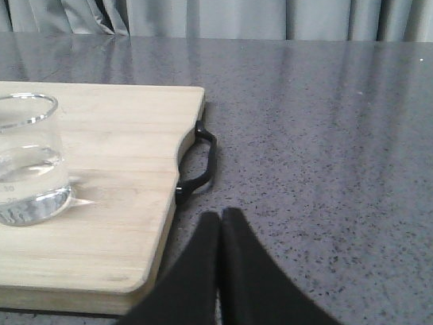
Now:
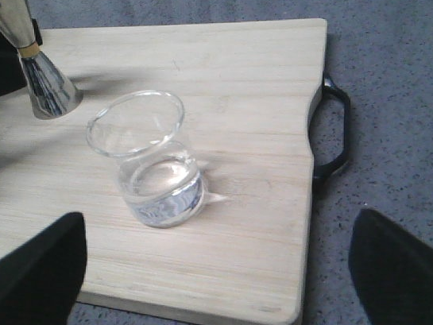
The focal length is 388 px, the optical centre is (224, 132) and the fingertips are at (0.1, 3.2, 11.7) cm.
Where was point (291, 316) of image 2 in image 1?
[138, 282]
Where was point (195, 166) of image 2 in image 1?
[63, 168]
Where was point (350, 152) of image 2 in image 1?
[214, 178]
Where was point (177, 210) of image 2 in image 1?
[39, 211]
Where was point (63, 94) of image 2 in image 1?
out of view
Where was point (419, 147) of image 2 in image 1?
[268, 175]
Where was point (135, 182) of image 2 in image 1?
out of view
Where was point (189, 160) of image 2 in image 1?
[58, 162]
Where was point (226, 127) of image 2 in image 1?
[103, 153]
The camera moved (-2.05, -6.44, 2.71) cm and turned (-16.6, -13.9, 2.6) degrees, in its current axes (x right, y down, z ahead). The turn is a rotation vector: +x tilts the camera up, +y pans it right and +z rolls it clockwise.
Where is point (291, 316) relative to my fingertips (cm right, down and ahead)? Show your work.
Same point in image 1: (138, 282)
Lens distortion: small
Corrected for the turn = (138, 282) rotated by (16.6, 13.9, -2.6) degrees = (240, 162)
Parallax in y = 162 − 316 = -154 px
Pixels from centre = 162 − 132 = 30 px
Depth = (focal length × move down − pixels from centre × move ahead) ÷ parallax = (388 × (-6.44) − 30 × 2.71) ÷ (-154) = (-2498.72 − 81.3) ÷ (-154) = -2580.02 ÷ (-154) = 16.8 cm
Right of the camera = (x − centre x) × depth ÷ focal length = (291 − 224) × 16.8 ÷ 388 = 2.9 cm
Down from the camera = (y − centre y) × depth ÷ focal length = (316 − 132) × 16.8 ÷ 388 = 8.0 cm
From the fingertips = (right, down, depth) − fingertips = (2.9, 8.0, 16.8) − (0.1, 3.2, 11.7) = (2.8, 4.8, 5.1) cm
Between the fingers? no
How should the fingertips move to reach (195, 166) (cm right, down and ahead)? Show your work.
Same point in image 1: (63, 168)
Lens distortion: small
Corrected for the turn = (63, 168) rotated by (16.6, 13.9, -2.6) degrees = (163, 60)
Parallax in y = 60 − 166 = -106 px
Pixels from centre = 60 − 132 = -72 px
Depth = (focal length × move down − pixels from centre × move ahead) ÷ parallax = (388 × (-6.44) − (-72) × 2.71) ÷ (-106) = (-2498.72 − (-195.12)) ÷ (-106) = -2303.6 ÷ (-106) = 21.7 cm
Right of the camera = (x − centre x) × depth ÷ focal length = (195 − 224) × 21.7 ÷ 388 = -1.6 cm
Down from the camera = (y − centre y) × depth ÷ focal length = (166 − 132) × 21.7 ÷ 388 = 1.9 cm
From the fingertips = (right, down, depth) − fingertips = (-1.6, 1.9, 21.7) − (0.1, 3.2, 11.7) = (-1.7, -1.3, 10.0) cm
Between the fingers? no
